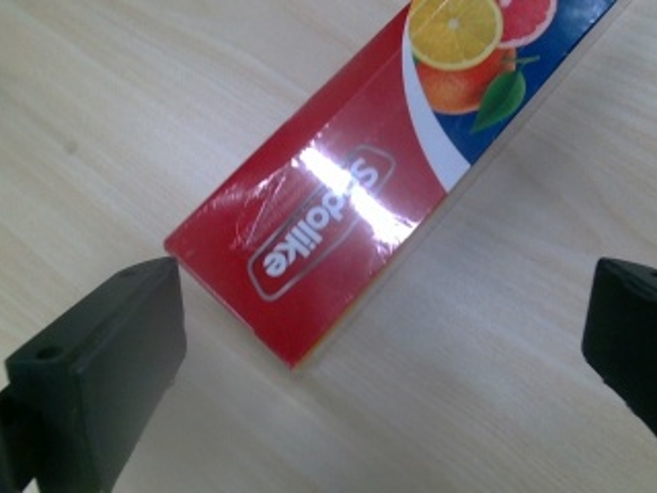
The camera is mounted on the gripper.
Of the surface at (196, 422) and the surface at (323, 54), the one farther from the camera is the surface at (323, 54).
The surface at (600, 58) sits 18.8 cm from the camera.
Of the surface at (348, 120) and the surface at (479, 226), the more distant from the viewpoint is the surface at (479, 226).
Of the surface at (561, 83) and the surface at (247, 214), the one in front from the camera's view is the surface at (247, 214).
